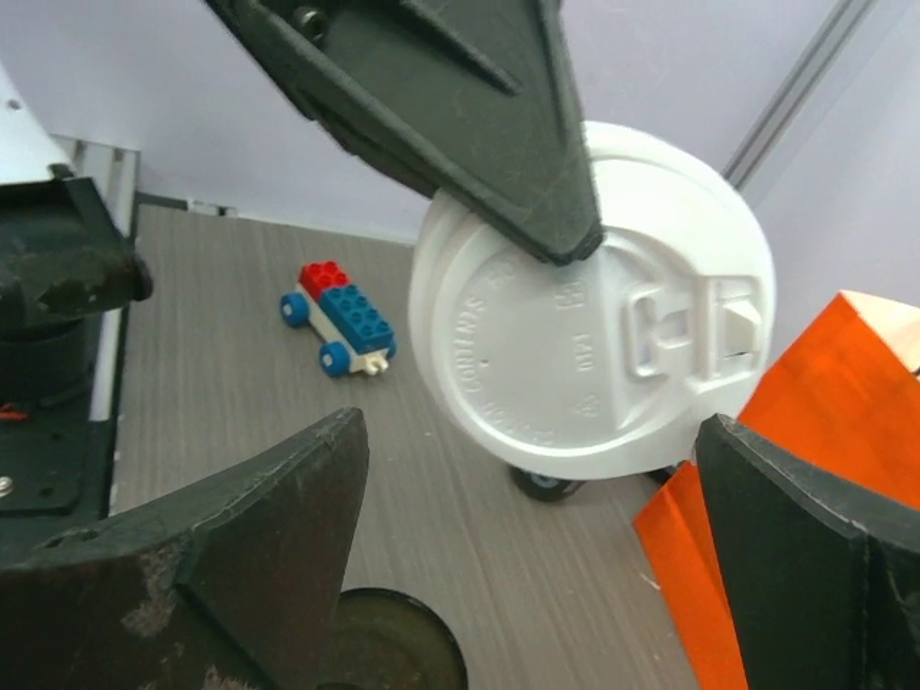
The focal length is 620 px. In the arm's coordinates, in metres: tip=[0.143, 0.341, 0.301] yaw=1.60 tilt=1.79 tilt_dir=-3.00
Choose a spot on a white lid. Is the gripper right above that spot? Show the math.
White lid: pixel (582, 358)
Spot straight below the gripper: (530, 427)
Error right in the image ≈ 0.002 m
Error up in the image ≈ 0.001 m
Image right, in the arm's axes = (cos(yaw), sin(yaw)) = (cos(1.60), sin(1.60)) = (-0.029, 1.000)
Image up, in the arm's axes = (-sin(yaw), cos(yaw)) = (-1.000, -0.029)
Move = error right × image right + error up × image up = 0.002 × (-0.029, 1.000) + 0.001 × (-1.000, -0.029) = (-0.001, 0.002) m
New position = tip + move = (0.143, 0.341) + (-0.001, 0.002) = (0.142, 0.343) m
Distance to move = √((-0.001)² + 0.002²) = 0.002 m
Lined up (within 0.02 m)? 0.002 < 0.02, so yes
